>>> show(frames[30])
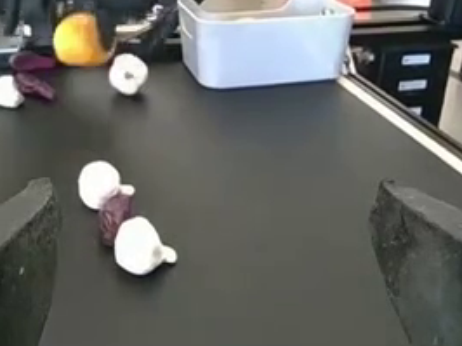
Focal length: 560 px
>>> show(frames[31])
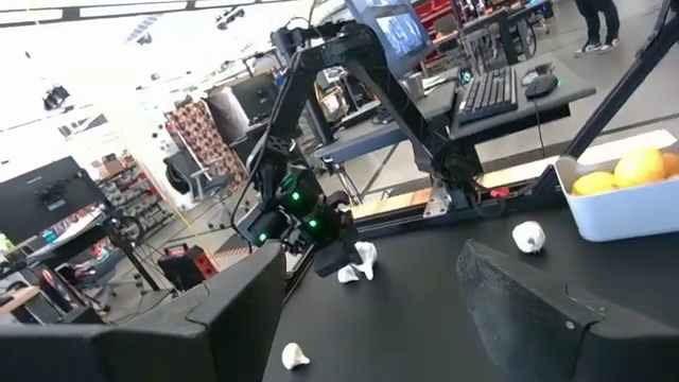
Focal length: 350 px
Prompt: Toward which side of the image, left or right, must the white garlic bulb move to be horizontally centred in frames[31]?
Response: left

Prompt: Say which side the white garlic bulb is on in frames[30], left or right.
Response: left

